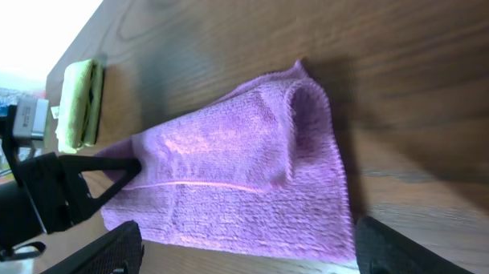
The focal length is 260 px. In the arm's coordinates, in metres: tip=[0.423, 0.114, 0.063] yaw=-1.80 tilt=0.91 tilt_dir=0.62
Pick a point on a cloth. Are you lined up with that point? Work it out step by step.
Cloth: pixel (228, 184)
Where the gripper would land, going straight down: (328, 217)
Error right in the picture ≈ -0.076 m
Error up in the picture ≈ 0.015 m
Picture right, in the arm's axes = (cos(yaw), sin(yaw)) = (cos(-1.80), sin(-1.80)) = (-0.227, -0.974)
Picture up, in the arm's axes = (-sin(yaw), cos(yaw)) = (0.974, -0.227)
Move = error right × picture right + error up × picture up = -0.076 × (-0.227, -0.974) + 0.015 × (0.974, -0.227) = (0.032, 0.071) m
New position = tip + move = (0.423, 0.114) + (0.032, 0.071) = (0.455, 0.185) m
Length of the move = √(0.032² + 0.071²) = 0.078 m
Lined up (within 0.02 m)? 0.078 ≥ 0.02, so no
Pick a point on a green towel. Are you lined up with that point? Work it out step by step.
Green towel: pixel (77, 101)
Where the gripper would land, going straight down: (328, 217)
Error right in the picture ≈ -0.402 m
Error up in the picture ≈ 0.135 m
Picture right, in the arm's axes = (cos(yaw), sin(yaw)) = (cos(-1.80), sin(-1.80)) = (-0.227, -0.974)
Picture up, in the arm's axes = (-sin(yaw), cos(yaw)) = (0.974, -0.227)
Move = error right × picture right + error up × picture up = -0.402 × (-0.227, -0.974) + 0.135 × (0.974, -0.227) = (0.223, 0.361) m
New position = tip + move = (0.423, 0.114) + (0.223, 0.361) = (0.646, 0.475) m
Length of the move = √(0.223² + 0.361²) = 0.424 m
Lined up (within 0.02 m)? 0.424 ≥ 0.02, so no
